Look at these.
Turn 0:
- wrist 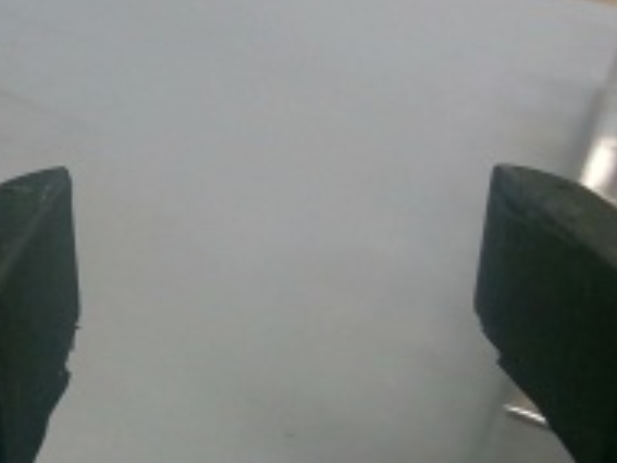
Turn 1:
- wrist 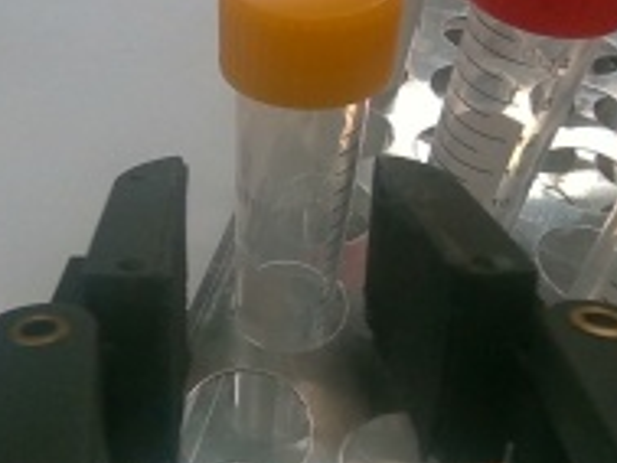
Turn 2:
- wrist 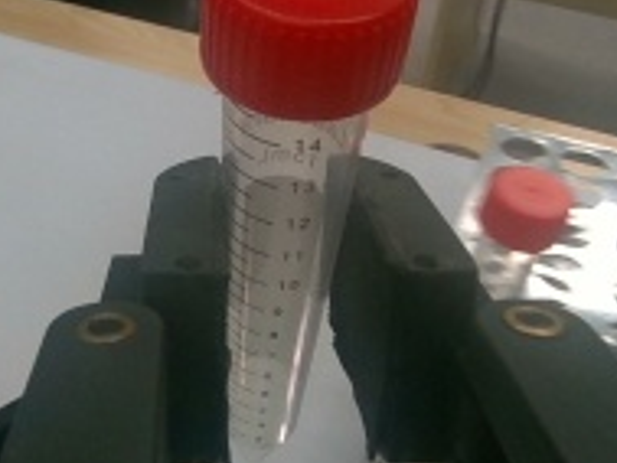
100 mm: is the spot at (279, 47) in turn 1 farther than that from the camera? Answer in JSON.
{"answer": false}

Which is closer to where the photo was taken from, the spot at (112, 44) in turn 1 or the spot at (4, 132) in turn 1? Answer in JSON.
{"answer": "spot at (4, 132) in turn 1"}

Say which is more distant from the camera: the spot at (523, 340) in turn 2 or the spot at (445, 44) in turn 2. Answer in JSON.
{"answer": "spot at (445, 44) in turn 2"}

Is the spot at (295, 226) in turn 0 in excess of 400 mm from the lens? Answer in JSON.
{"answer": false}

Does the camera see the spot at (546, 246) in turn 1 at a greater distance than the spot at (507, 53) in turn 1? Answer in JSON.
{"answer": true}

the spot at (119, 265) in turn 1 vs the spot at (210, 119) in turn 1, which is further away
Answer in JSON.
{"answer": "spot at (210, 119) in turn 1"}

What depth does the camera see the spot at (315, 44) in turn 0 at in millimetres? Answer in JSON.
{"answer_mm": 357}

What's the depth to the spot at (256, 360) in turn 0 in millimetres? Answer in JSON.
{"answer_mm": 222}

